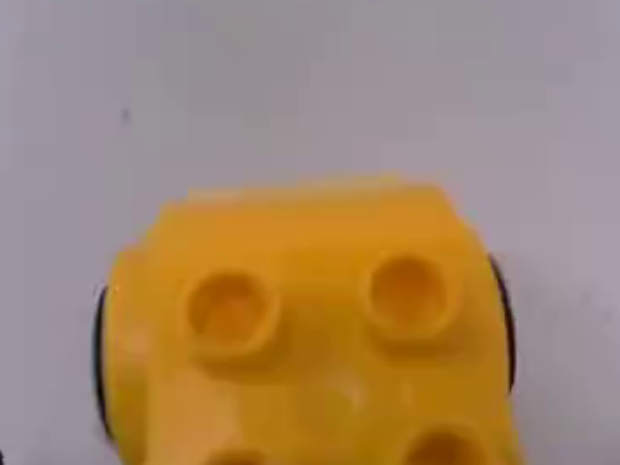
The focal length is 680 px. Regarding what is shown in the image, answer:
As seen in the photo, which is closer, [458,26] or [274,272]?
[274,272]

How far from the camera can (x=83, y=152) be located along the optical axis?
15.1cm

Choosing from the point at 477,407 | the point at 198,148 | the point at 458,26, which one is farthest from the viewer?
the point at 458,26

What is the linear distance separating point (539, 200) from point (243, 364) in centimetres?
10.1

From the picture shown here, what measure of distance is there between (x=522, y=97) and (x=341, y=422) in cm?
12.0

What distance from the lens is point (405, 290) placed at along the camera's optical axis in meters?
0.067

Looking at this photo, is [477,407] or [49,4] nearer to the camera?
[477,407]

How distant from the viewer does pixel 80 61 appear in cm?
16.5

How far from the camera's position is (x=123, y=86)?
16.1 cm

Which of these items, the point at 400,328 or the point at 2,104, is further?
the point at 2,104

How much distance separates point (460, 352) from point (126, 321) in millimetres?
39

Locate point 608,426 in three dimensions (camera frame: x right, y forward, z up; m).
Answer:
(0.053, 0.118, -0.034)

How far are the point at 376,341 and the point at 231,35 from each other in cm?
12.5

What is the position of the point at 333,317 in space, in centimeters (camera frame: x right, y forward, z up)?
(0.2, 6.5, -0.8)

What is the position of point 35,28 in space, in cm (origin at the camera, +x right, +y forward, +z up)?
(-6.9, 17.2, 5.2)

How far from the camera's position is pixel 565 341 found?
12.7 cm

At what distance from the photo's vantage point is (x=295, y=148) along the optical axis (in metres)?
0.151

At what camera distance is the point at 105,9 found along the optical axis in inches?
6.90

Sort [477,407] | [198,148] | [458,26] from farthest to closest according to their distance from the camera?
[458,26] > [198,148] > [477,407]

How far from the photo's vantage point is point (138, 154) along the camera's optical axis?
0.150m

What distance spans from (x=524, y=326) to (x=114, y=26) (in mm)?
123

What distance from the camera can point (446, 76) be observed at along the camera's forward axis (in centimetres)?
16.3

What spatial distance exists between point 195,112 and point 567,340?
9.4 cm
